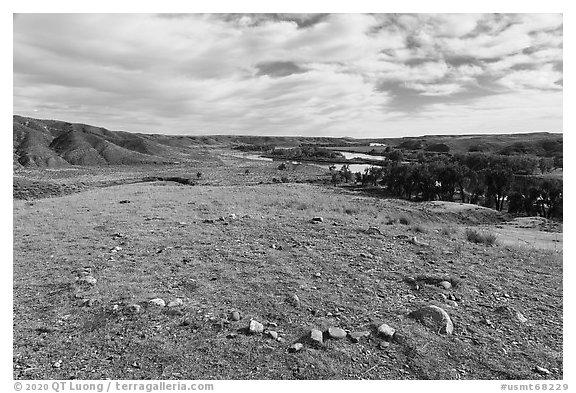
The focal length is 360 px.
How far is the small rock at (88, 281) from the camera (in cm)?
618.8
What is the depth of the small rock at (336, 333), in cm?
469.1
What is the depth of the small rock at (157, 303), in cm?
541.6
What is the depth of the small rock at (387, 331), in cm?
474.6
